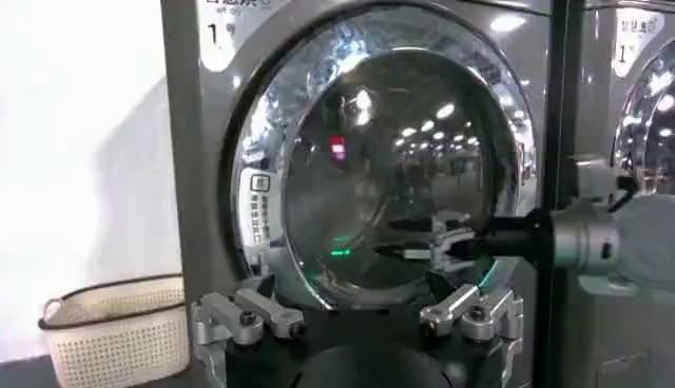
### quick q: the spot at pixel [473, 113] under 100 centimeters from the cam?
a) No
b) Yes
b)

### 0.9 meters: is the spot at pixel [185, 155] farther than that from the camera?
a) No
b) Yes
a)

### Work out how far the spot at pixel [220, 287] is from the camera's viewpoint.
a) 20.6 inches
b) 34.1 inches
a)

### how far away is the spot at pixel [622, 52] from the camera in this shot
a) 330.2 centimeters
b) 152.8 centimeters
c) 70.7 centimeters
c)

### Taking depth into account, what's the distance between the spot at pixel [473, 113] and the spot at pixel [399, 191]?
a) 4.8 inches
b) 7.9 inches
b)

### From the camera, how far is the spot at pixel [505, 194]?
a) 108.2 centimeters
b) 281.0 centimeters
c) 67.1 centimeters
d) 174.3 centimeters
c)

